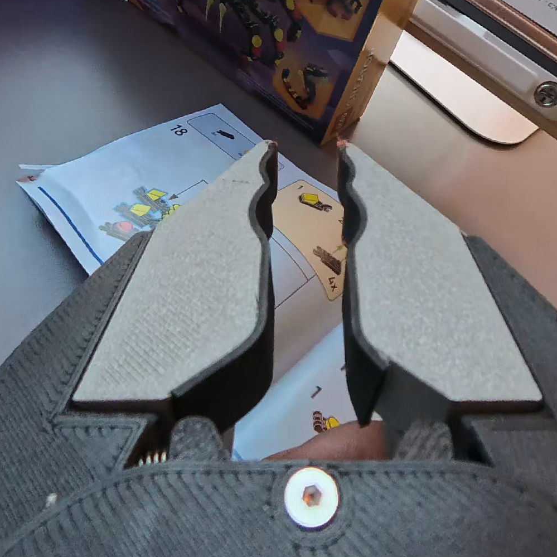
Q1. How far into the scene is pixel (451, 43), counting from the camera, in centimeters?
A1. Around 19.2 centimeters.

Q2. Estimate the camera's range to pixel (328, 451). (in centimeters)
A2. 16.3 centimeters or so.

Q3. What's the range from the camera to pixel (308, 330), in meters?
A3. I'd say 0.178 meters.

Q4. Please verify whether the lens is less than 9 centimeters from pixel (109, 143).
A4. no

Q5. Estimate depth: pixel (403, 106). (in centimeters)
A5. Roughly 26.6 centimeters.

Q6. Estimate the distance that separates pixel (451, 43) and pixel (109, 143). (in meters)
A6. Approximately 0.170 meters.

